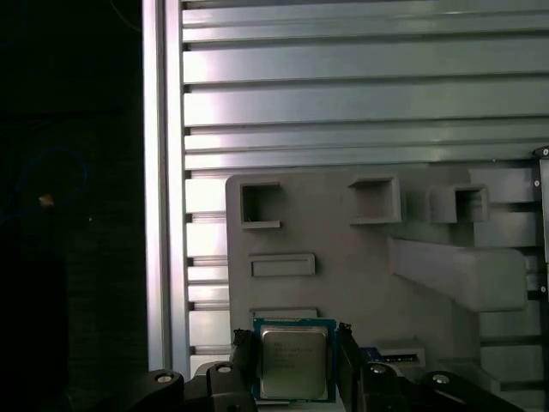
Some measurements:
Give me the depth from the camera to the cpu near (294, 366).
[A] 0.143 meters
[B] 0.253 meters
A
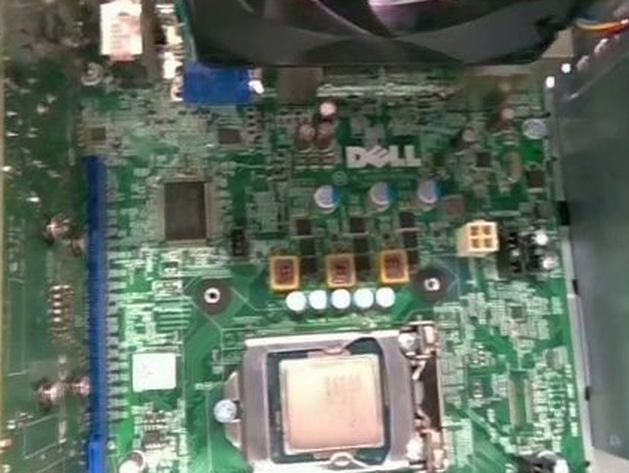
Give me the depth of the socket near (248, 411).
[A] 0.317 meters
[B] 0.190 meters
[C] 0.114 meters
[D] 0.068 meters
B
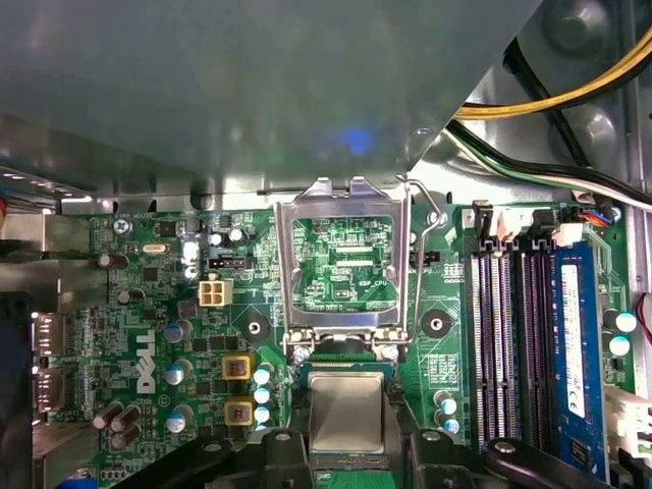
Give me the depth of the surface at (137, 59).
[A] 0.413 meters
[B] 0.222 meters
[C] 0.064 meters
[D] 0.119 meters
C
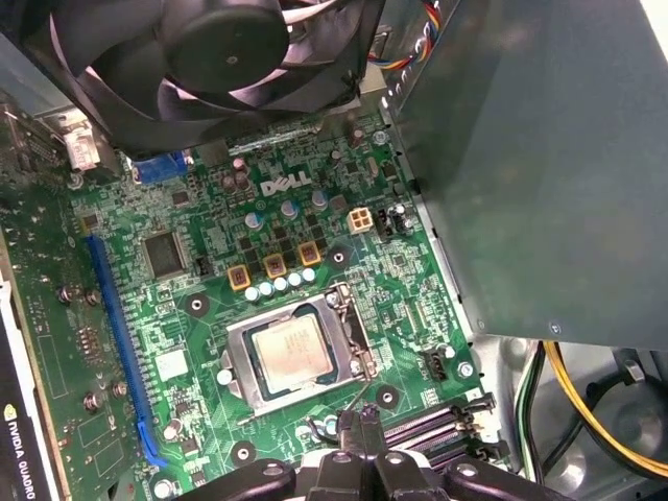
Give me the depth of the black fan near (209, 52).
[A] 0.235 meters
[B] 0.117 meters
B
